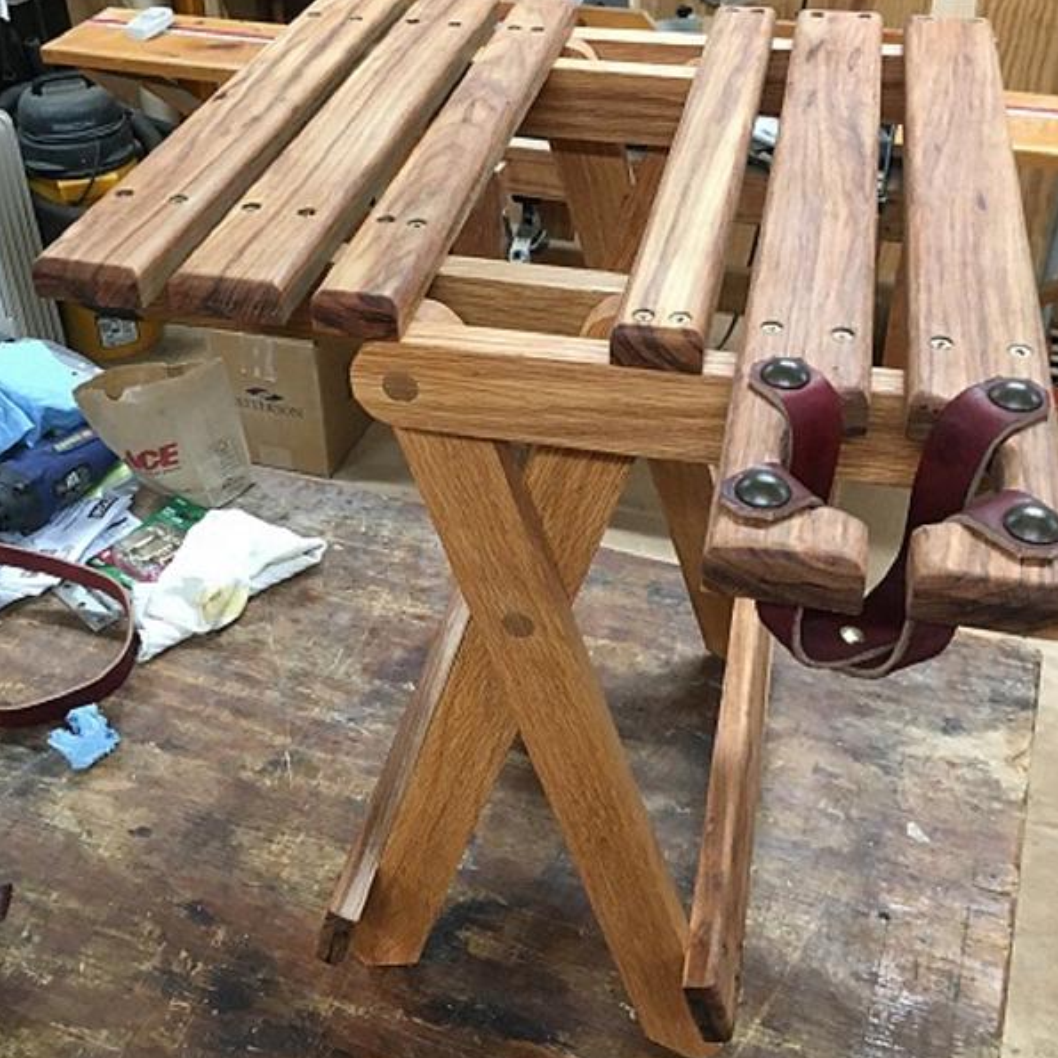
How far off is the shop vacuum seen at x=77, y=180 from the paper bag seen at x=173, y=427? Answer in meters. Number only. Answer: 0.94
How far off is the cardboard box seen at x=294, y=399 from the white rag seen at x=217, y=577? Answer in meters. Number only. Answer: 0.75
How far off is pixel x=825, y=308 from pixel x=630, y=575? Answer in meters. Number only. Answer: 0.62
